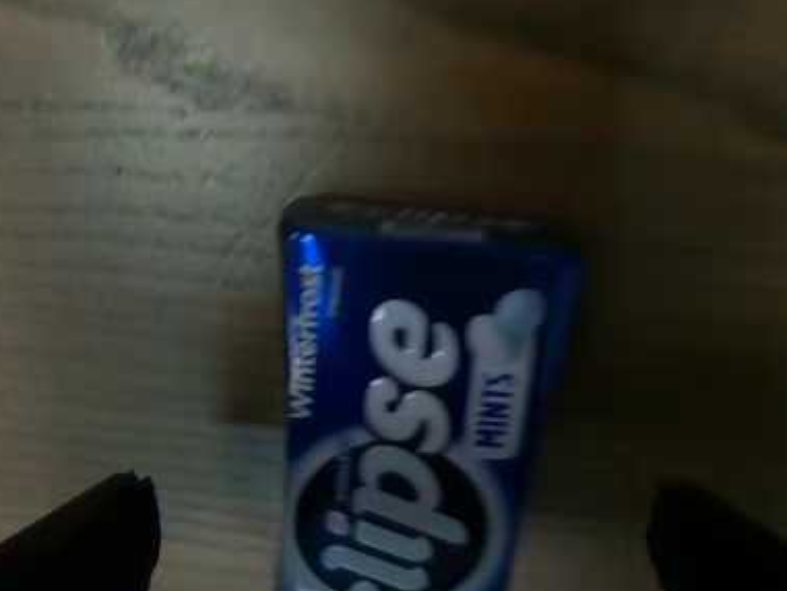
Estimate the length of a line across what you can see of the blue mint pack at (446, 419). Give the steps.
Real span ≈ 3.2 cm
Edges: (287, 416), (541, 422)
Span in the image = sqrt((541 - 287)^2 + (422 - 416)^2) = 254 px
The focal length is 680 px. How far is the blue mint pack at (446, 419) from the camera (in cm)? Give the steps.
Distance = focal length * real span / span in the image = 680 * 3.2 / 254 = 8.6 cm
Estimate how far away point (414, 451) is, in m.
0.085
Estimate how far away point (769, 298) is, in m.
0.104
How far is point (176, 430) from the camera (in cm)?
11.2
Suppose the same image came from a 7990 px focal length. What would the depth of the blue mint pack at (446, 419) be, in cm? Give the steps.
Distance = focal length * real span / span in the image = 7990 * 3.2 / 254 = 100.7 cm
